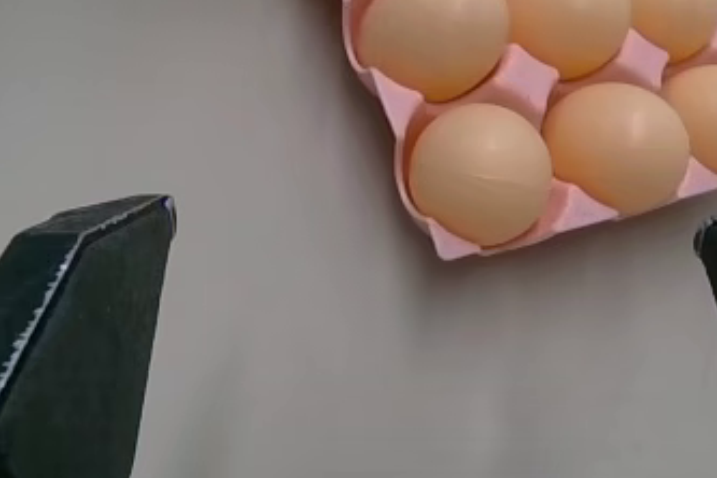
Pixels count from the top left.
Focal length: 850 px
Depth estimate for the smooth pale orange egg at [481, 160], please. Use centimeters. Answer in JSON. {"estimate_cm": 21.9}
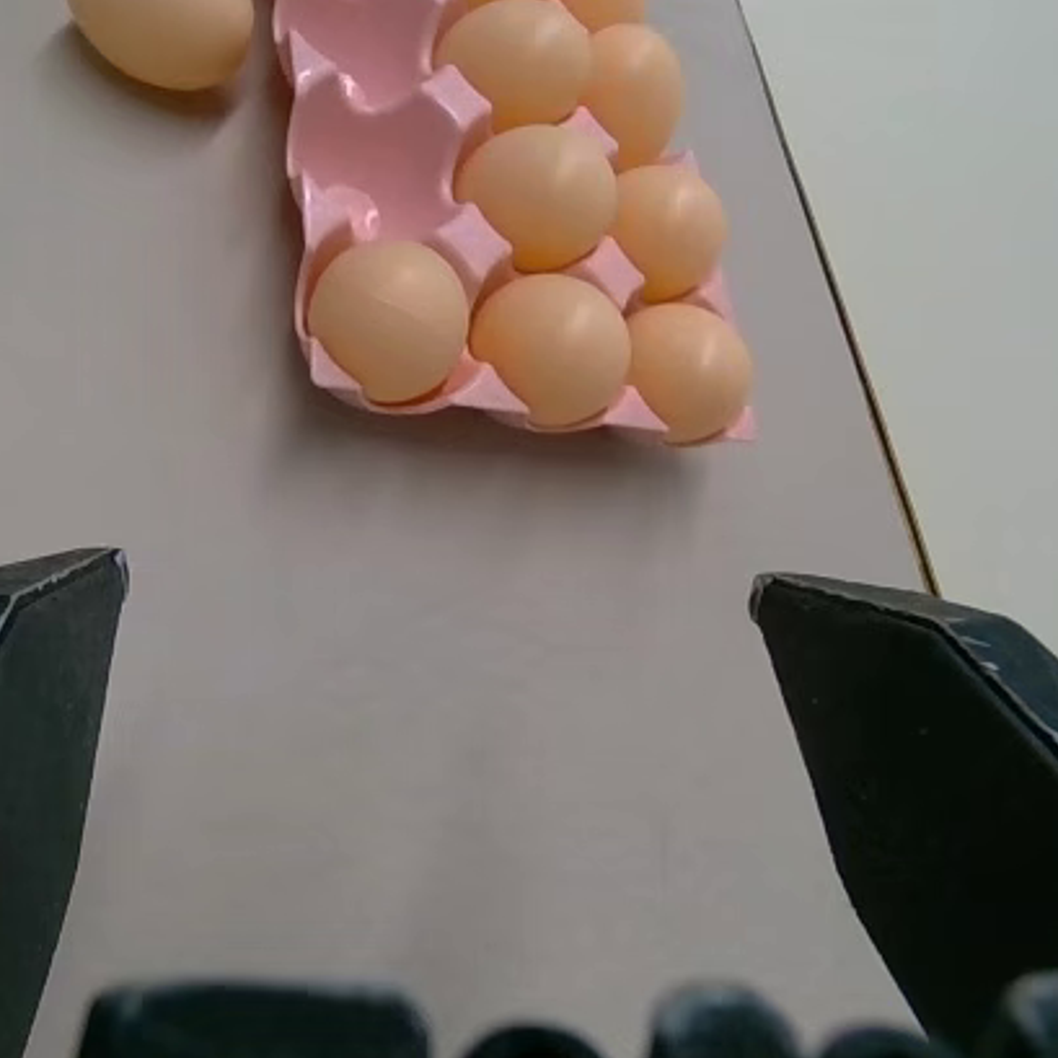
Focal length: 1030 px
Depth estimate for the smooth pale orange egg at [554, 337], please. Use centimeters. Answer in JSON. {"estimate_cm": 24.9}
